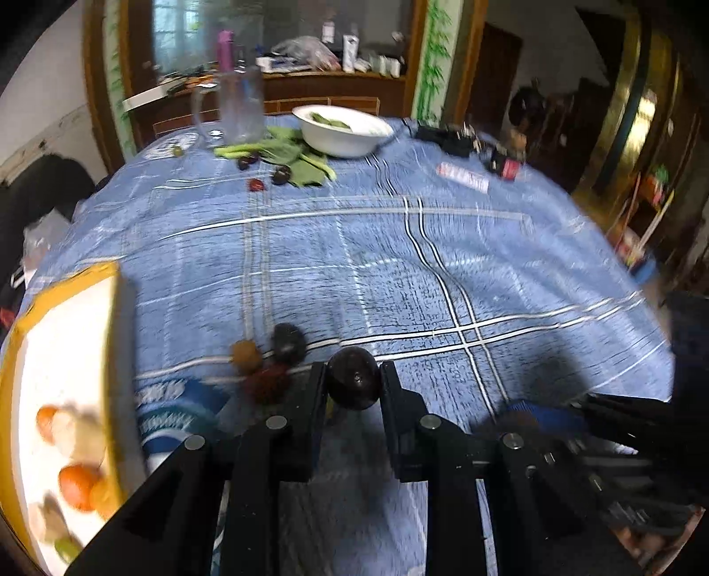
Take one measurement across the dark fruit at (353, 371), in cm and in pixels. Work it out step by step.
Real size ≈ 2.9 cm
Edge pixels: (353, 346), (353, 409)
Size in pixels = 409 - 346 = 63 px
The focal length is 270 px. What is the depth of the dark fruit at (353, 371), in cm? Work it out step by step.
Distance from the camera = focal length × real size / size in pixels = 270 × 2.9 / 63 = 12.4 cm
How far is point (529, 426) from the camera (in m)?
0.120
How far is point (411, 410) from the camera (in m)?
0.087
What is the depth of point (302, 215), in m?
0.261
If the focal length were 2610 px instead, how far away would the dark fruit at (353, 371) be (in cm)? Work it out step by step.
Distance from the camera = focal length × real size / size in pixels = 2610 × 2.9 / 63 = 120.1 cm
